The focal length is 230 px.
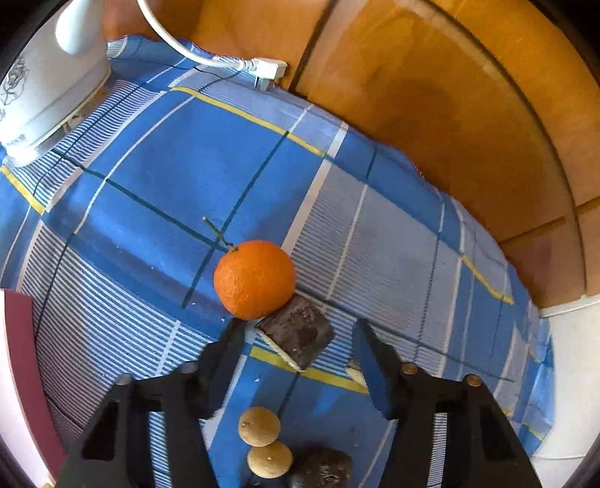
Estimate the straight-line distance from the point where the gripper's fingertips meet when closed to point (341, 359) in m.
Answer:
0.043

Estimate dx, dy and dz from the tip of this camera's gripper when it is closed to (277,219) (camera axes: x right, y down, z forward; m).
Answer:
(-0.013, -0.062, 0.019)

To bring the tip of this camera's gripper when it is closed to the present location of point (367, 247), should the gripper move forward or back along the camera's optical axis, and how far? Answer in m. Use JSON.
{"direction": "forward", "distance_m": 0.038}

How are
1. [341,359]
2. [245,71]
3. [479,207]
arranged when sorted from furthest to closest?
[479,207] > [245,71] > [341,359]

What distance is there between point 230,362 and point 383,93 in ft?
0.843

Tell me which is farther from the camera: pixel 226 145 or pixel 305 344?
pixel 226 145

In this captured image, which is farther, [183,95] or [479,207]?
[479,207]

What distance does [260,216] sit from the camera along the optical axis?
14.6 centimetres

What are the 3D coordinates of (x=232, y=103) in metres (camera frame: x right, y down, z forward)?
(-0.058, -0.139, 0.162)

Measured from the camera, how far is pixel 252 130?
160 mm

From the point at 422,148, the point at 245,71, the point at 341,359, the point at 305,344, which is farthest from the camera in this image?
the point at 422,148

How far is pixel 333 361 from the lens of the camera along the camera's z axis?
0.459 feet

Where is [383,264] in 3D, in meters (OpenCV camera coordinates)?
(0.066, 0.002, 0.170)

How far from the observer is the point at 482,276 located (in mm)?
222

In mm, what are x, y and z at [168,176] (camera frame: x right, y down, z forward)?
(-87, -56, 129)

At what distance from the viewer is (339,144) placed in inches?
7.32

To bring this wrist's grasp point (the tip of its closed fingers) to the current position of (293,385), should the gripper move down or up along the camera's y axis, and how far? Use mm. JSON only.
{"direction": "down", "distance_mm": 41}

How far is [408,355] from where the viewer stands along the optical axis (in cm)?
16.0

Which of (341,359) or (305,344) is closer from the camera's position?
(305,344)

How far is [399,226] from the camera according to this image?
18.5cm

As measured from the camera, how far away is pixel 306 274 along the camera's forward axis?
14.8cm

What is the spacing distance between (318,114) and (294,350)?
0.671 feet

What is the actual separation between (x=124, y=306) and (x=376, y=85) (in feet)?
0.905

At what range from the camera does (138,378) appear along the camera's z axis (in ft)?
0.313

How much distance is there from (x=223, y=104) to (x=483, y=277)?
1.134ft

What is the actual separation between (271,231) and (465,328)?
0.219m

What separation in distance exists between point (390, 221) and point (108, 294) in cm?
21.4
